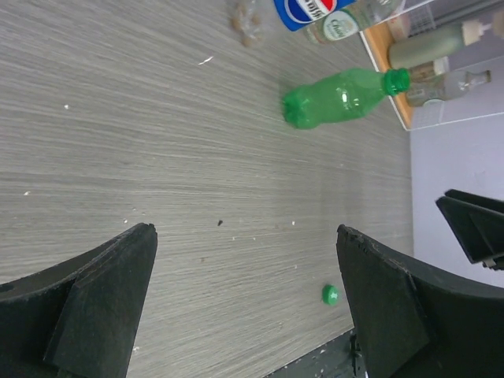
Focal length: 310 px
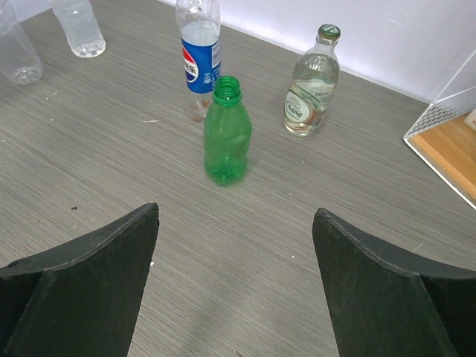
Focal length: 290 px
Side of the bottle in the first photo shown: right.
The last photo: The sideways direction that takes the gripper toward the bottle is right.
